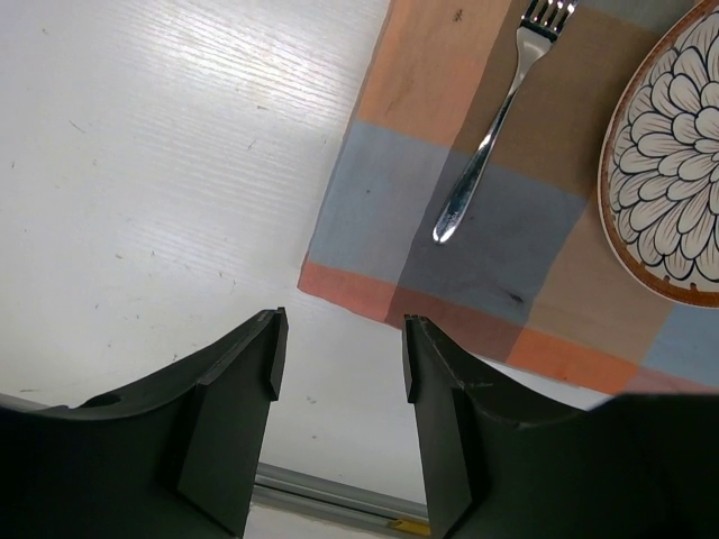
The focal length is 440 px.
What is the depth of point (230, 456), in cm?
10.1
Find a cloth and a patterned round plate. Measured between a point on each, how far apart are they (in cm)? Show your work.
Cloth: at (528, 286), depth ≈ 32.6 cm
Patterned round plate: at (660, 154), depth ≈ 28.8 cm
Gap in the image plane ≈ 11.5 cm
Depth gap = 32.6 − 28.8 = 3.8 cm
Total distance = √(gap in the image plane² + depth gap²) = √(11.5² + 3.8²) = 12.1 cm
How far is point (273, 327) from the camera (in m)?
0.144
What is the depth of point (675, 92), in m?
0.273
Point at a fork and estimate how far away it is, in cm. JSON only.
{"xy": [545, 17], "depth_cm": 26.1}
